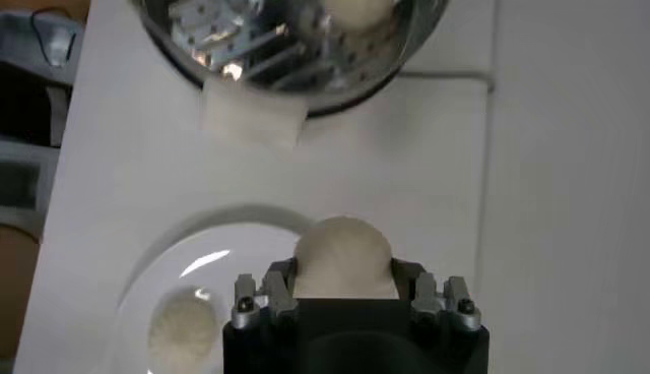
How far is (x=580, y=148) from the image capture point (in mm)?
480

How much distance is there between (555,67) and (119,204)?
0.652 metres

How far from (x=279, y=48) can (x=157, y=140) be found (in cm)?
22.4

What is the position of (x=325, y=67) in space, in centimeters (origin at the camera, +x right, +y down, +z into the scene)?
(-0.3, -12.3, 33.8)

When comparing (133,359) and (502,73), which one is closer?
(133,359)

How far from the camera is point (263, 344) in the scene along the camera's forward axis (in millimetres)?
135

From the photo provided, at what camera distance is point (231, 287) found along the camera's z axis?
1.439ft

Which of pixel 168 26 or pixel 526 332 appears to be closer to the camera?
pixel 168 26

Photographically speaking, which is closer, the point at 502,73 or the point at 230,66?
the point at 230,66

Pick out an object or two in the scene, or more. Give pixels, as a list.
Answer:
- bun (342, 254)

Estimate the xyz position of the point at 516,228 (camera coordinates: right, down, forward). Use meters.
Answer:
(0.275, 0.058, 0.485)

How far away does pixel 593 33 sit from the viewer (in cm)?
49.2

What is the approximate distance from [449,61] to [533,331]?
0.419 m

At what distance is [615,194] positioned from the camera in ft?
1.555

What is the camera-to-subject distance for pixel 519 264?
472mm

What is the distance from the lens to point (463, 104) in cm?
52.9

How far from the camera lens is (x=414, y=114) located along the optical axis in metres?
0.513

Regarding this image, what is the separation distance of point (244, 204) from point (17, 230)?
830 mm
